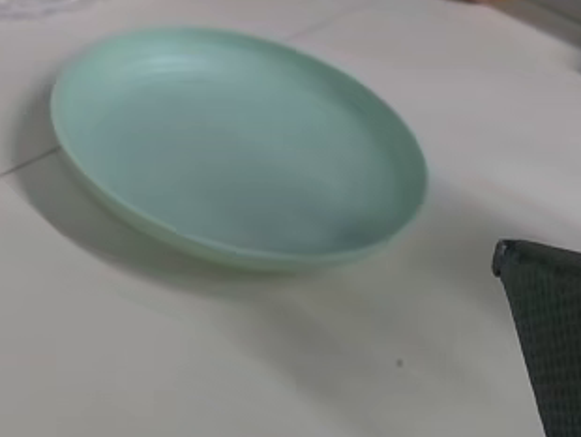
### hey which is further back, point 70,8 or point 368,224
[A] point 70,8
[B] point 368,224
A

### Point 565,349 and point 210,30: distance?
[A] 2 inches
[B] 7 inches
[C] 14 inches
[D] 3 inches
C

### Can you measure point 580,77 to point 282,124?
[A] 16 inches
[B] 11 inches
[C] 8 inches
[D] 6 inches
B

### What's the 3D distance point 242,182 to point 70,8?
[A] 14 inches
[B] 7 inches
B

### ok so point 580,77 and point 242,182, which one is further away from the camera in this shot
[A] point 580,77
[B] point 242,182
A

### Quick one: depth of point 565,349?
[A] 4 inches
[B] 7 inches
A

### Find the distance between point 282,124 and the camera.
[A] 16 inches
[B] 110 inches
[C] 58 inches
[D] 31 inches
A

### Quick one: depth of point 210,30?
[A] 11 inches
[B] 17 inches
B

